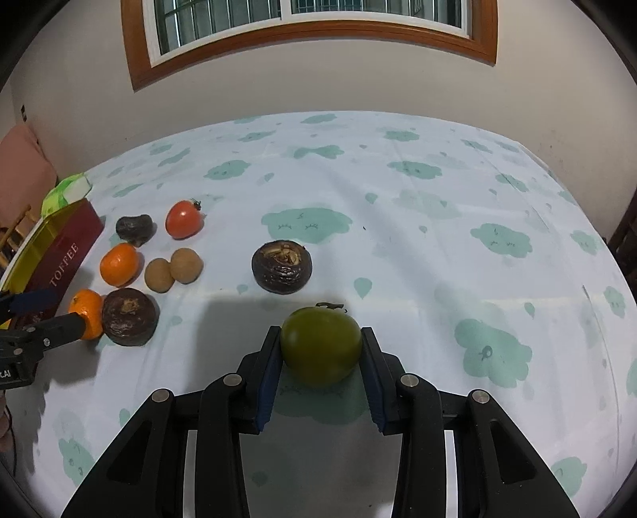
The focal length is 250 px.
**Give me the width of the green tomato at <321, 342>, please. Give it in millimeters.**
35

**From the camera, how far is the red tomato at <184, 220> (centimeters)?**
18.0

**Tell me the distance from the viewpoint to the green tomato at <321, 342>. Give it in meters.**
0.097

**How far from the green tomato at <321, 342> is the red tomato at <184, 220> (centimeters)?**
15.8

